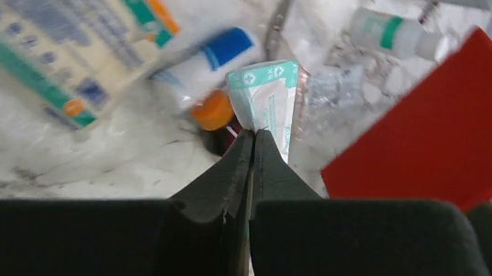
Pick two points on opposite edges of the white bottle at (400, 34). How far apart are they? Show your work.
True span ≈ 4.1 cm
Opposite edges: (395, 56), (404, 18)
Span in the image = √((404 − 395)² + (56 − 18)²) = 39 px
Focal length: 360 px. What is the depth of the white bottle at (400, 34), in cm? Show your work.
Depth = focal length × true span / span in the image = 360 × 4.1 / 39 = 37.8 cm
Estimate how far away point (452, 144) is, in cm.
23.3
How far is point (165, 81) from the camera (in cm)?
23.3
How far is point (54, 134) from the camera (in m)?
0.21
